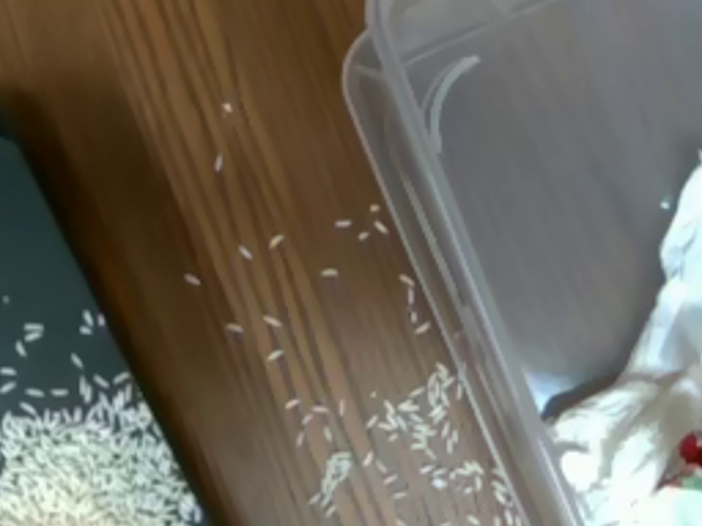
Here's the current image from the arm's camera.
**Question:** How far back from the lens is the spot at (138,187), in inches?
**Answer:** Around 13.1 inches.

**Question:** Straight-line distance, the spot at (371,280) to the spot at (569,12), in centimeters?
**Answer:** Around 12.6 centimeters.

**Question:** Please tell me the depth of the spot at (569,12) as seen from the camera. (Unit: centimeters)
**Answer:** Around 33.2 centimeters.

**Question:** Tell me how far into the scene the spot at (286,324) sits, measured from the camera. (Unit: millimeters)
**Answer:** Around 333 millimeters.

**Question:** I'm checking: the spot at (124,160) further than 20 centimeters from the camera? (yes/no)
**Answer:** Yes.

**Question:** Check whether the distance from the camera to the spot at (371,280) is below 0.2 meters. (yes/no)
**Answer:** No.

